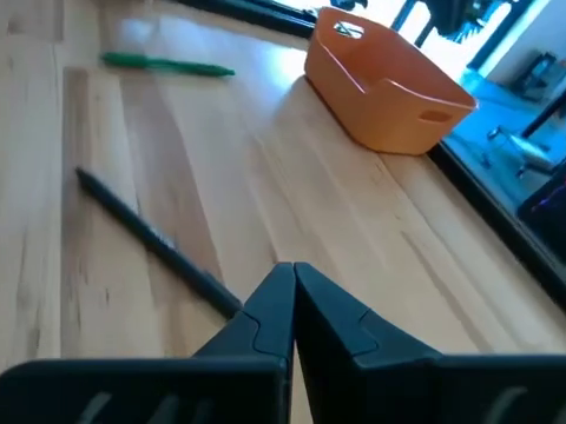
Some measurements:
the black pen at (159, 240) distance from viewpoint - 21.8 centimeters.
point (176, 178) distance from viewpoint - 27.0 centimeters.
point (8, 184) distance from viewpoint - 20.8 centimeters.
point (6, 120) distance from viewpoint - 23.9 centimeters.
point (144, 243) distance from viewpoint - 22.0 centimeters.
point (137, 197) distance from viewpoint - 24.2 centimeters.
